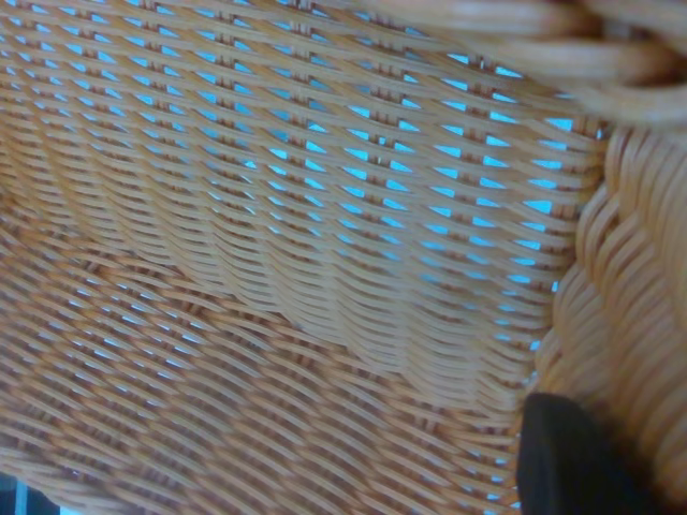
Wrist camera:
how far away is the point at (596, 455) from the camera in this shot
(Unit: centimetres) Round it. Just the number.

10

